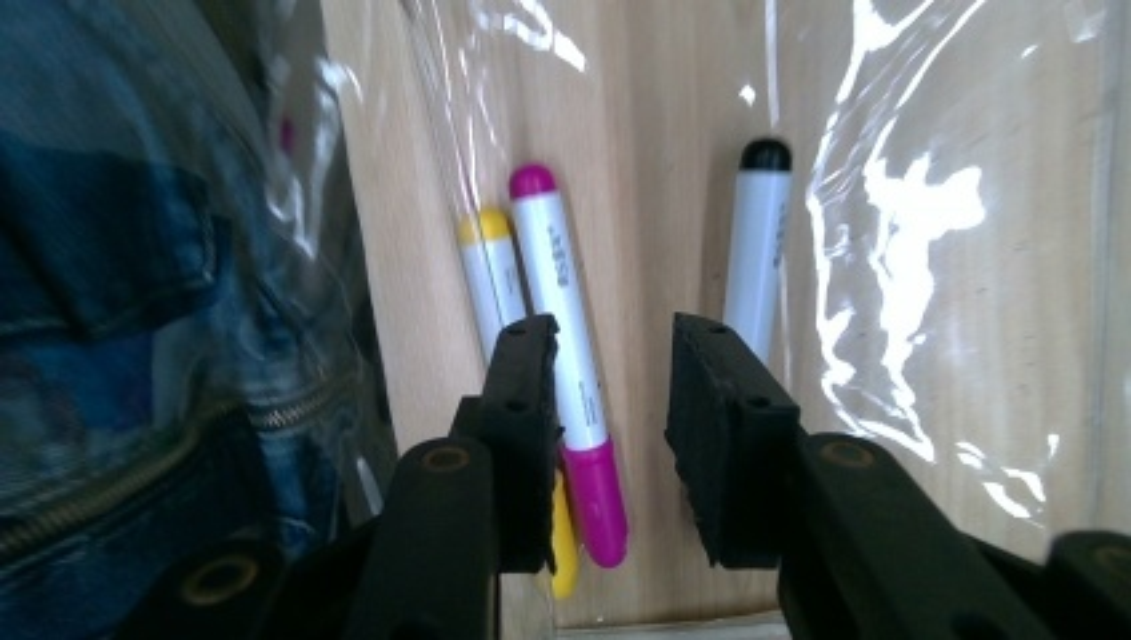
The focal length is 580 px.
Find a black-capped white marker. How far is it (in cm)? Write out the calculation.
Position in the image: (756, 252)
Edges: (731, 245), (781, 250)
Size in pixels = sqrt((781 - 731)^2 + (250 - 245)^2) = 50 px
Real size: about 1.4 cm
Distance from the camera = focal length * real size / size in pixels = 580 * 1.4 / 50 = 16.2 cm
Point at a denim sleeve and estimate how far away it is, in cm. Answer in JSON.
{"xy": [121, 268], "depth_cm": 19.5}
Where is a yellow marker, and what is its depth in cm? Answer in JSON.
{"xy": [486, 281], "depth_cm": 17.9}
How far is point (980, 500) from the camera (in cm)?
19.7
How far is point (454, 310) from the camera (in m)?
0.192
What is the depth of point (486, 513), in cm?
6.1
